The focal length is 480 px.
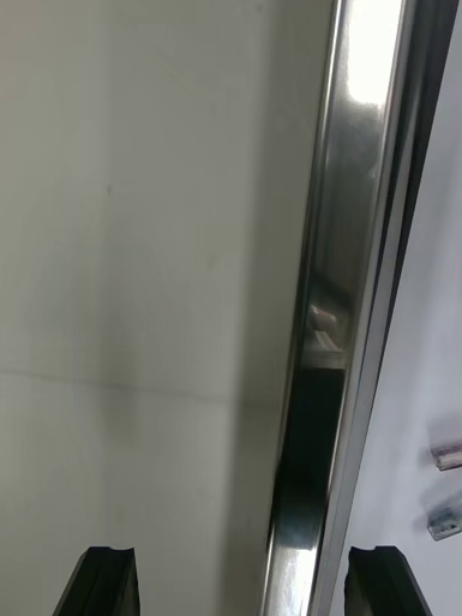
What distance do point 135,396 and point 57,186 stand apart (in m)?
0.054

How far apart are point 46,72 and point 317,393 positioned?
3.43 inches

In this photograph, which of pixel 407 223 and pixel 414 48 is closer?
pixel 414 48

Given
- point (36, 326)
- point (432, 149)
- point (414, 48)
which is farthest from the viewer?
point (36, 326)

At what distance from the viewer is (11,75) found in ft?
0.340

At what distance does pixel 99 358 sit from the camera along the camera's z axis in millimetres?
120

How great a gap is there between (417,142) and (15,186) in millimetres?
89

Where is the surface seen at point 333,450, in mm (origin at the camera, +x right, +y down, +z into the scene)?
(19, 26, 86)

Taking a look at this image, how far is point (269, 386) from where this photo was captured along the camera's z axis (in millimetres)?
118

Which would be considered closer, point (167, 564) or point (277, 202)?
point (277, 202)

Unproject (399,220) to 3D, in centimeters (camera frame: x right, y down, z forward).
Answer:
(3.3, -1.7, 9.4)

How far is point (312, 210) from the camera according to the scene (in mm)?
77

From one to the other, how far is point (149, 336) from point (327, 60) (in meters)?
0.072

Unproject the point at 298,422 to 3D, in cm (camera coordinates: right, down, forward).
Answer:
(1.2, 2.1, 8.5)

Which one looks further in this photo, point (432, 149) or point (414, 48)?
point (432, 149)

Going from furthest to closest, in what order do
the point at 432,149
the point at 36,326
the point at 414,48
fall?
1. the point at 36,326
2. the point at 432,149
3. the point at 414,48

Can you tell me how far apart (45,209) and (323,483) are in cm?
8.6

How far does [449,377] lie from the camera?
11.0 centimetres

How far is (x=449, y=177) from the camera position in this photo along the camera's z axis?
0.100 meters

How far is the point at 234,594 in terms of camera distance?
135 millimetres

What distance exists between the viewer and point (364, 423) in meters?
0.107

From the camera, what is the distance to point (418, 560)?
12.3 cm

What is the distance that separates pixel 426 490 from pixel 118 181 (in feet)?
0.350
